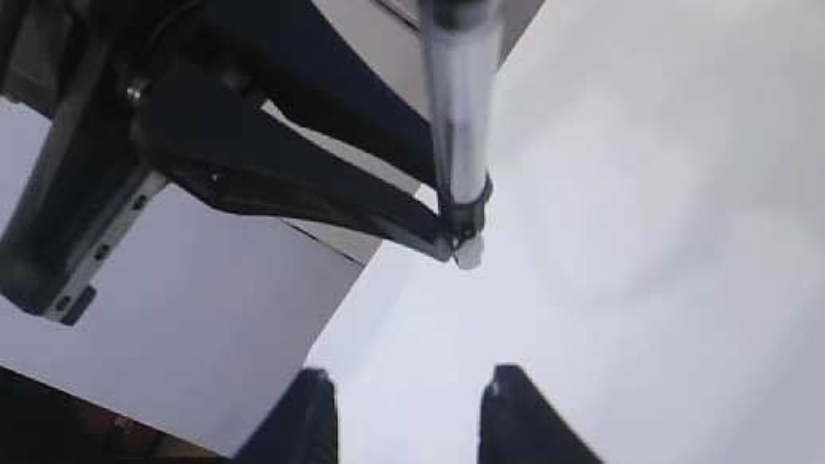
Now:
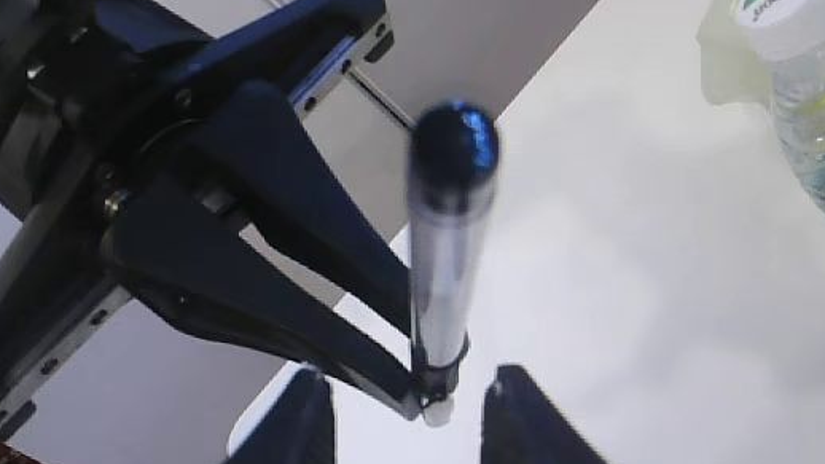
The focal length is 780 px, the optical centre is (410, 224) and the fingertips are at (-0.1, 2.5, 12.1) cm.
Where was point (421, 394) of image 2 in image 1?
[451, 235]
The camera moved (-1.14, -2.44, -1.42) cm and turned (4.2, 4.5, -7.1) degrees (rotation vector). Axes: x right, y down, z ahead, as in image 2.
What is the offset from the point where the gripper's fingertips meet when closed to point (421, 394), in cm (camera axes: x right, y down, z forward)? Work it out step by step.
Match in image 1: (451, 235)
Lens distortion: small
Without the rotation = (451, 235) rotated by (-4.2, -4.5, 7.1) degrees = (385, 293)
Disparity in y = 293 - 394 = -101 px
Pixels from centre = 293 - 224 = 69 px
Depth = (focal length * move down - pixels from centre * move ahead) / disparity = (780 * (-2.44) - 69 * (-1.42)) / (-101) = (-1903.2 - (-97.98)) / (-101) = -1805.22 / (-101) = 17.9 cm
Right of the camera = (x - centre x) * depth / focal length = (421 - 410) * 17.9 / 780 = 0.3 cm
Down from the camera = (y - centre y) * depth / focal length = (394 - 224) * 17.9 / 780 = 3.9 cm
From the fingertips = (right, down, depth) - fingertips = (0.3, 3.9, 17.9) - (-0.1, 2.5, 12.1) = (0.4, 1.4, 5.8) cm
Between the fingers? no
